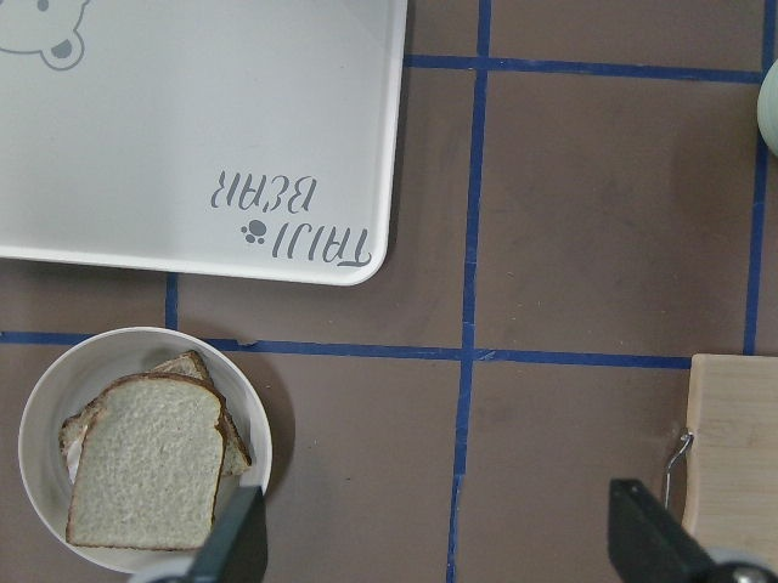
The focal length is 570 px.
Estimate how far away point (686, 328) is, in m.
0.470
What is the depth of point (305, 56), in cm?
45.4
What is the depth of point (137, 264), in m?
0.455
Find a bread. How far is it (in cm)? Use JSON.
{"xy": [152, 456], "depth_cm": 43.0}
